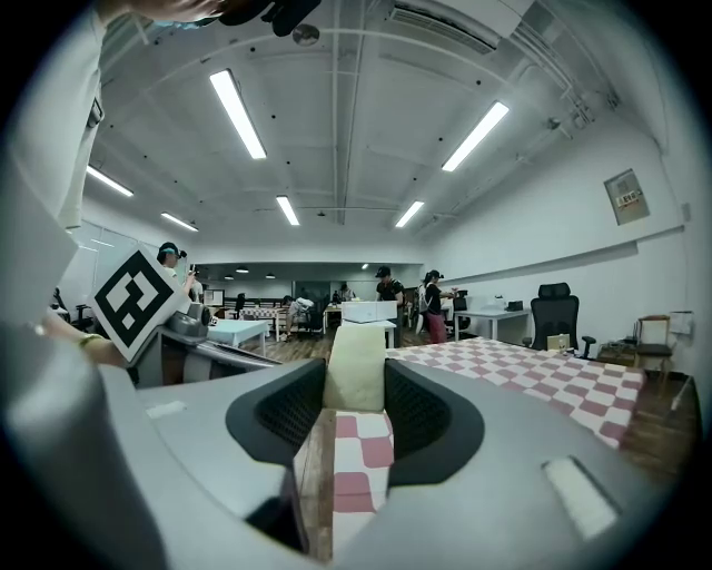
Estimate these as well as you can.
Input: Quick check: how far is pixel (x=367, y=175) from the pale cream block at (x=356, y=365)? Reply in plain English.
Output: The distance separating pixel (x=367, y=175) and the pale cream block at (x=356, y=365) is roughly 3.67 m.
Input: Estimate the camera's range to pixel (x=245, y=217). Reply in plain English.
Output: The distance between the lens and pixel (x=245, y=217) is 4.55 m.
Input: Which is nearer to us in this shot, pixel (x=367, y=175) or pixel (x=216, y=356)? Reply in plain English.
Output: Of the two, pixel (x=367, y=175) and pixel (x=216, y=356), the one nearest the camera is pixel (x=216, y=356).
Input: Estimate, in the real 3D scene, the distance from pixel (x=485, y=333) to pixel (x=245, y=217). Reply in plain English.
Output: From pixel (x=485, y=333) to pixel (x=245, y=217) it is 7.15 m.
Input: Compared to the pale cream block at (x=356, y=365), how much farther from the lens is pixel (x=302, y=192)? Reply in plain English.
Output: Pixel (x=302, y=192) is more remote from the camera than the pale cream block at (x=356, y=365) by 3.49 m.
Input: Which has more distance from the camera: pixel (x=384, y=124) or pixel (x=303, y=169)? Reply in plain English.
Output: Between pixel (x=303, y=169) and pixel (x=384, y=124), the greater distance from the camera belongs to pixel (x=303, y=169).
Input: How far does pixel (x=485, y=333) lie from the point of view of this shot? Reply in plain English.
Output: Pixel (x=485, y=333) lies at roughly 2.98 m from the camera.
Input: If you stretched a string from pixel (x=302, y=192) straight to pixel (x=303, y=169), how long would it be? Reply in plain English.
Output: As the crow flies, pixel (x=302, y=192) to pixel (x=303, y=169) is 0.75 m.
